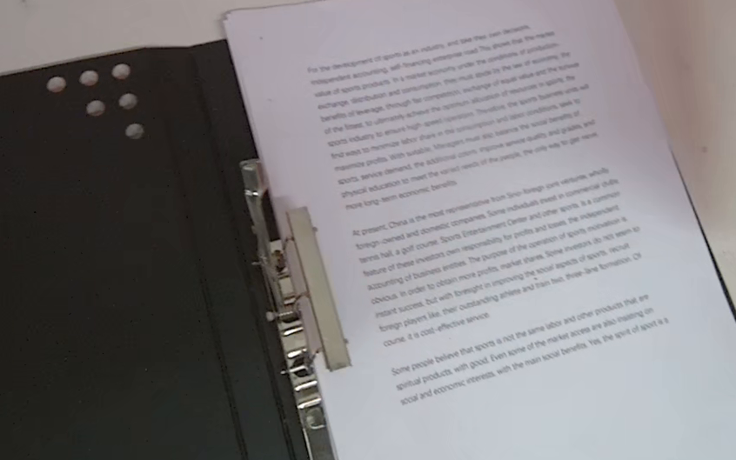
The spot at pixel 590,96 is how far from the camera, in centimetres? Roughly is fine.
33 centimetres
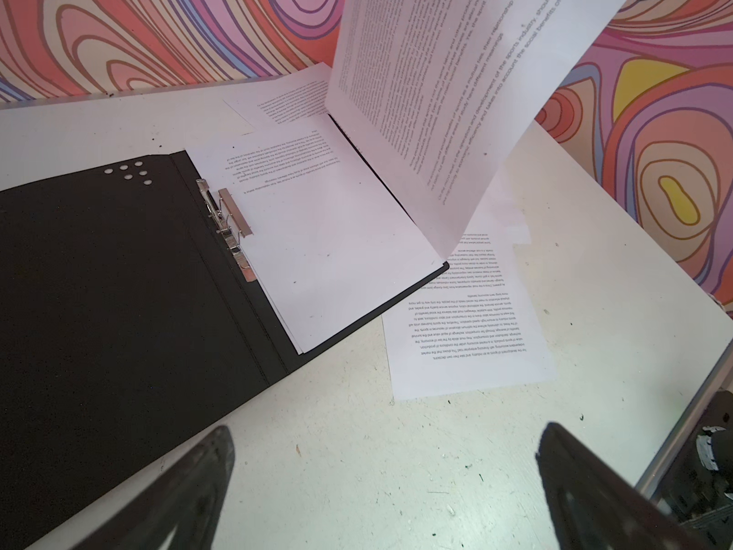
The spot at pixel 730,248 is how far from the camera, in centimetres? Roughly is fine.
48 centimetres
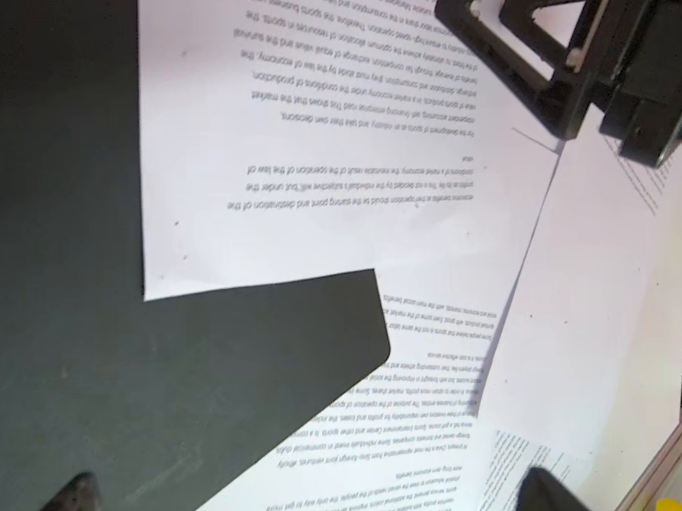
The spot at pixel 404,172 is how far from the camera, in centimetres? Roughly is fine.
23 centimetres
